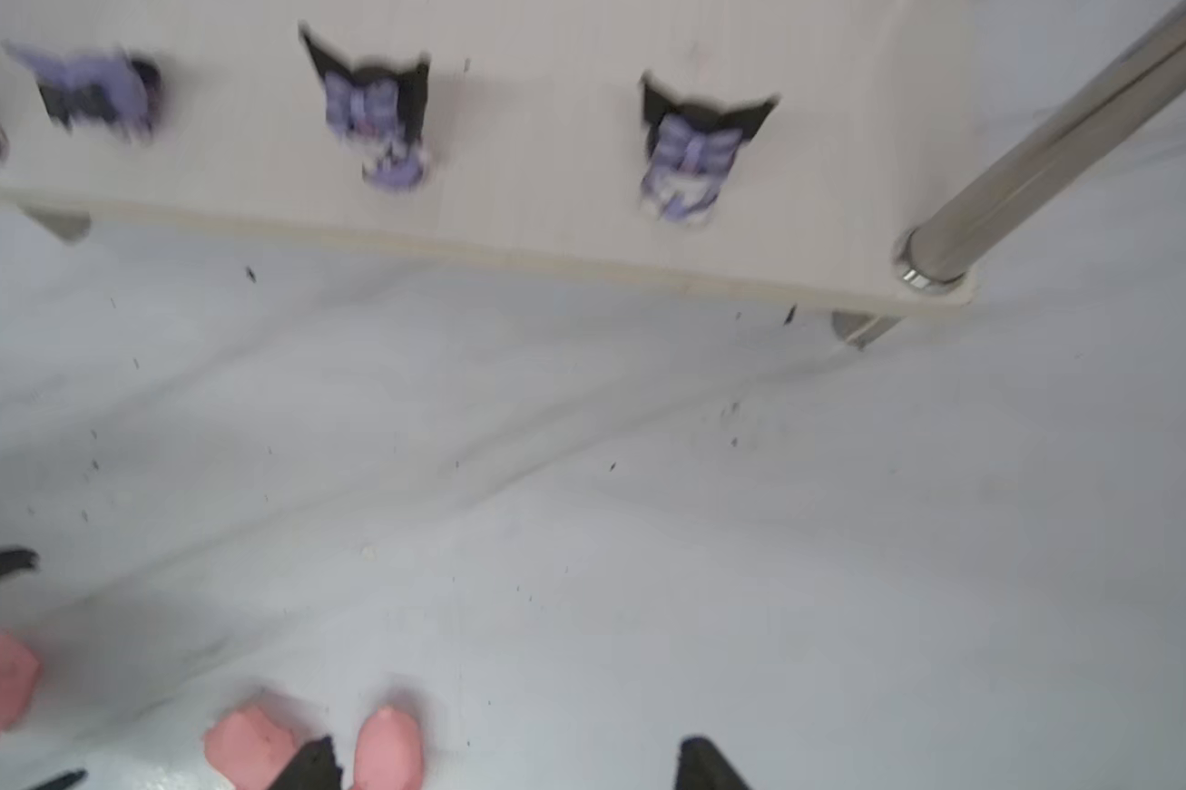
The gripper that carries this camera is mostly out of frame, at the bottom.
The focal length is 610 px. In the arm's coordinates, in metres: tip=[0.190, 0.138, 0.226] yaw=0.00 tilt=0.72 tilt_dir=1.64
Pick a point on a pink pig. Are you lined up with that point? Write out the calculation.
Pink pig: pixel (388, 746)
Spot straight below the gripper: (522, 646)
Offset right in the image ~ -0.059 m
Offset up in the image ~ -0.038 m
Image right, in the arm's axes = (cos(yaw), sin(yaw)) = (cos(0.00), sin(0.00)) = (1.000, 0.000)
Image up, in the arm's axes = (-sin(yaw), cos(yaw)) = (0.000, 1.000)
Move = offset right * image right + offset up * image up = -0.059 * (1.000, 0.000) + (-0.038) * (0.000, 1.000) = (-0.059, -0.038) m
Goal = tip + move = (0.190, 0.138) + (-0.059, -0.038) = (0.131, 0.100) m
Distance to move = sqrt((-0.059)**2 + (-0.038)**2) = 0.070 m
Lined up (within 0.02 m)? 0.070 >= 0.02, so no
